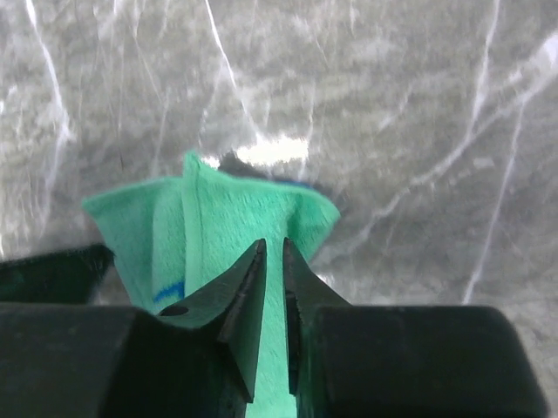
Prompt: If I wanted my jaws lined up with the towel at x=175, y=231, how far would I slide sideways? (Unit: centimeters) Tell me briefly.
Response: 5.7 centimeters left, approximately.

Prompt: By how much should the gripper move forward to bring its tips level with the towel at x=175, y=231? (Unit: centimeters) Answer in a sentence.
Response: I'd say 3.2 centimeters.

